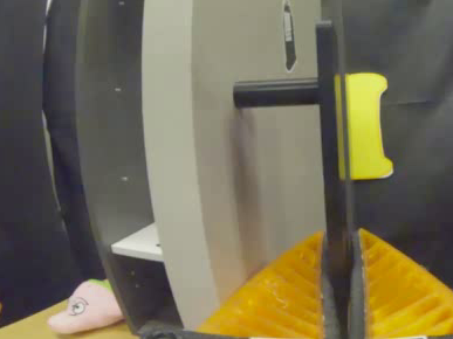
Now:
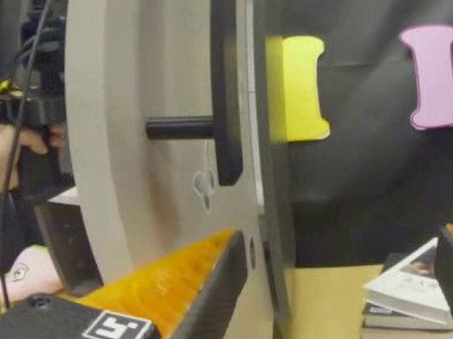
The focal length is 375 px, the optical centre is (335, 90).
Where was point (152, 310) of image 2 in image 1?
on the gripper
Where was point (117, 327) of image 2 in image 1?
on the gripper
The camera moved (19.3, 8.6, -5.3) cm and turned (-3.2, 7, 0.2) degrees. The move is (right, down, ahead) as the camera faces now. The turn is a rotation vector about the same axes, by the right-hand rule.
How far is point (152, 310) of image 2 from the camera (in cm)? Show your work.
Match in image 1: it moves with the camera, so can't triangulate
Estimated depth ≈ 8.4 cm
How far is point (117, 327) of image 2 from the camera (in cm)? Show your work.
Match in image 1: it moves with the camera, so can't triangulate
Estimated depth ≈ 6.3 cm
